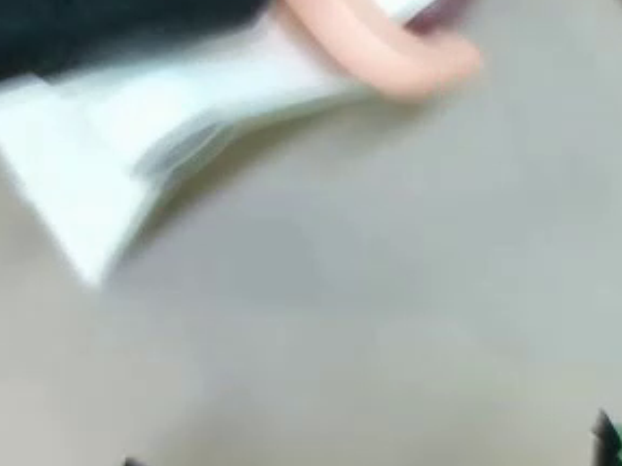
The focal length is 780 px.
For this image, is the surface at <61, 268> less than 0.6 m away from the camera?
Yep.
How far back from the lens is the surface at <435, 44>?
0.190 m, roughly.
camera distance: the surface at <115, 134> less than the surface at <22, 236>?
Yep.
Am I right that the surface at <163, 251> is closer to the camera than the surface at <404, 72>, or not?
Nope.
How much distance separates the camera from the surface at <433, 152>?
The surface at <433, 152> sits about 0.243 m away.
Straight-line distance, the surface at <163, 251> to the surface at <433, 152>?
I get 0.091 m.
